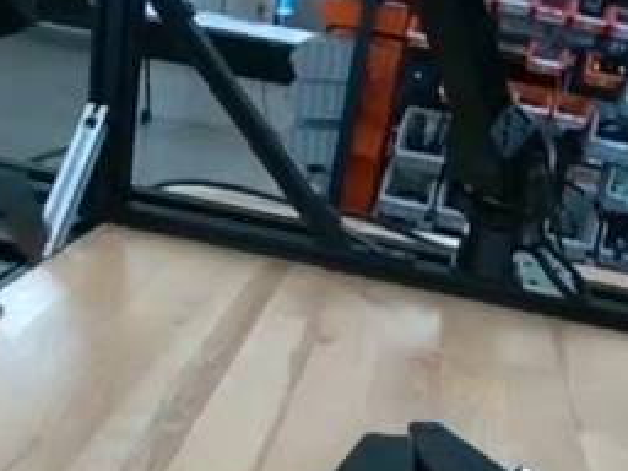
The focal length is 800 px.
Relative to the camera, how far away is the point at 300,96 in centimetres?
281.0

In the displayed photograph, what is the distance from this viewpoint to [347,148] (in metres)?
2.666

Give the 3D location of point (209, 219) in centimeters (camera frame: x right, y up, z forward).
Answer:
(-9.7, 1.3, 75.5)

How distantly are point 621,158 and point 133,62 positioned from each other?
168.3cm

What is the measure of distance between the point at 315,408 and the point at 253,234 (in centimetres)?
27.9

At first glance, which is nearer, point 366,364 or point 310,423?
point 310,423

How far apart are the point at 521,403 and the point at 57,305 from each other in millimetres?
333

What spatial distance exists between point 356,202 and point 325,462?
7.381 feet

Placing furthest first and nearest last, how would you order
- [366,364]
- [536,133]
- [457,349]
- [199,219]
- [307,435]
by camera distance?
[199,219]
[536,133]
[457,349]
[366,364]
[307,435]

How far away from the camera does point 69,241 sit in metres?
0.691

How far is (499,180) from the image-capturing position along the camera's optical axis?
2.206ft

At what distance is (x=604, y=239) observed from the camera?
2216 mm

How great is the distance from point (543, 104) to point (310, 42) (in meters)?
0.879

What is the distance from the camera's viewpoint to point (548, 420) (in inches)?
20.44

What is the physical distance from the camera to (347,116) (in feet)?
8.694

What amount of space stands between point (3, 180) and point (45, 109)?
12.141 feet

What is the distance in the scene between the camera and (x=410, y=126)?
7.844ft

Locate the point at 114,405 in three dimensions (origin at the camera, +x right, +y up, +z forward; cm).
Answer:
(-11.5, -9.9, 45.4)

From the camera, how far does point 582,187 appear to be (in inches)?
87.21

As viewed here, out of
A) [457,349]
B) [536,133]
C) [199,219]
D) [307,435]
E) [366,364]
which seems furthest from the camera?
[199,219]

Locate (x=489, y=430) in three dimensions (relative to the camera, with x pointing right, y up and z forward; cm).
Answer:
(11.2, -12.5, 49.7)

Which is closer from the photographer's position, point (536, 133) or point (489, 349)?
point (489, 349)

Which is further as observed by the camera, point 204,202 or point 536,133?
point 204,202
